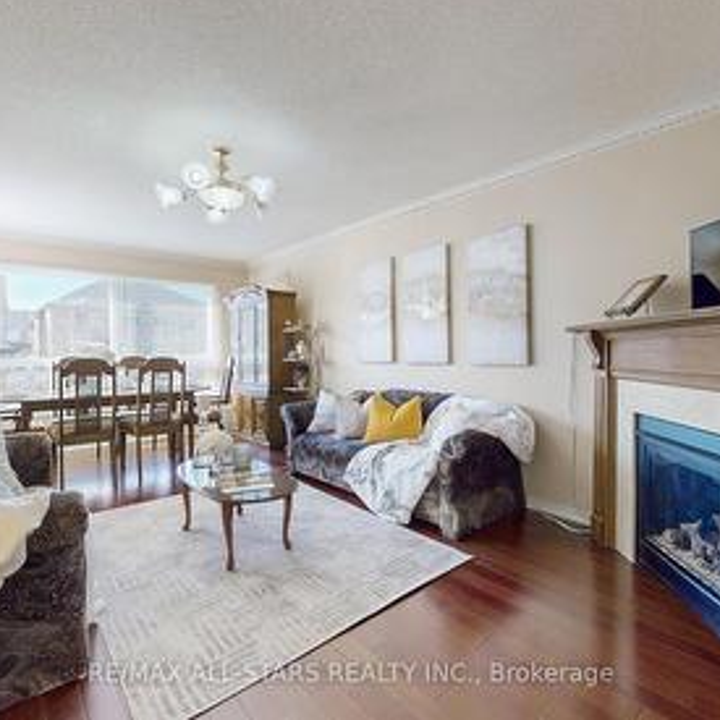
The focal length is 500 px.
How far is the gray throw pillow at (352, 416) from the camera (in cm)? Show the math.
Opposite edges: (350, 395), (350, 438)
True size ≈ 35.5 cm
Size in the image = 438 - 395 = 43 px
Depth = focal length · true size / size in the image = 500 · 35.5 / 43 = 412.8 cm
